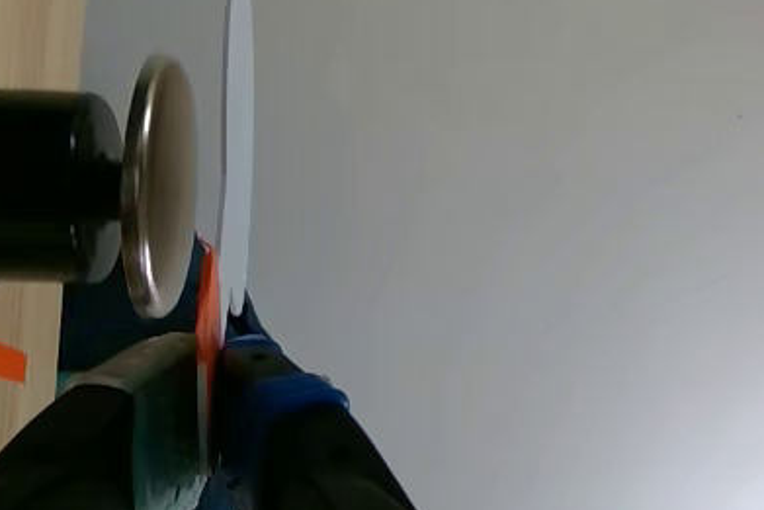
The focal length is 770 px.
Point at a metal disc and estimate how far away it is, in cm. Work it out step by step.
Location: (159, 182)
Edge pixels: (159, 55), (159, 317)
Span in pixels = 317 − 55 = 262 px
True span ≈ 4.7 cm
Depth = focal length × true span / span in pixels = 770 × 4.7 / 262 = 13.8 cm
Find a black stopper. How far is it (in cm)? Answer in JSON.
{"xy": [30, 182], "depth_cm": 12.7}
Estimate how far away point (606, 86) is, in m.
0.910
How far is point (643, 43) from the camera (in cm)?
88.2
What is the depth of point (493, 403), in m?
1.188
